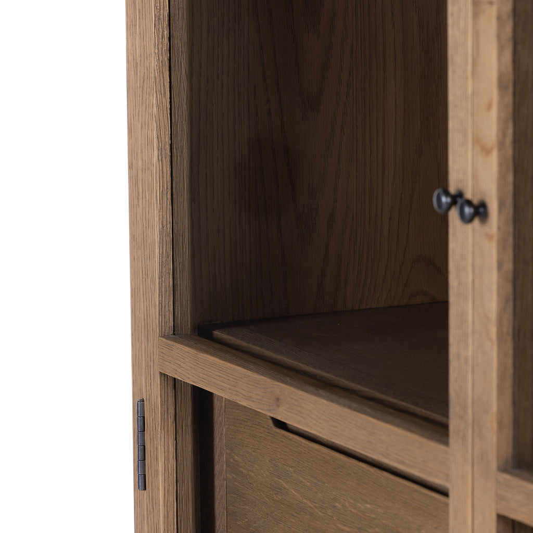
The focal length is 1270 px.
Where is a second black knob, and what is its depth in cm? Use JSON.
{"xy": [470, 210], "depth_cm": 92.3}
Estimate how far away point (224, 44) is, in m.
1.354
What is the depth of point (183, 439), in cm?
134.9
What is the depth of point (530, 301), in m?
0.921
